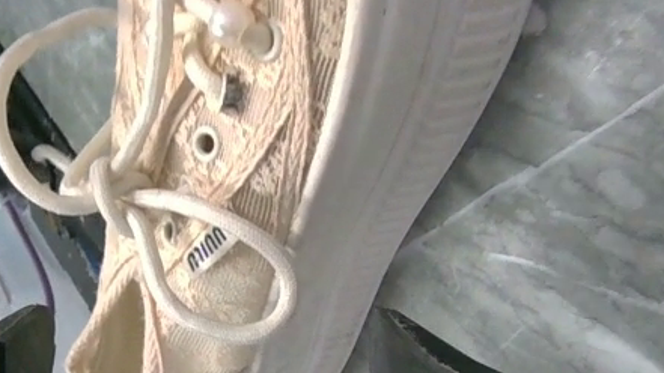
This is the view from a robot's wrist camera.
Query: Is it left or right that the small white label needs to move in order to be horizontally centred in the image?
Result: right
Query: Which side should the shoe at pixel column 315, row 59 be moved toward, right or left in this photo, to come in line with the gripper?
Result: left
Query: Would 6.2 cm of travel straight ahead put the fingertips further forward than the shoe? Reply YES or NO.
Result: YES
Query: To reach the small white label, which vertical direction in the picture must the shoe travel?
Result: down
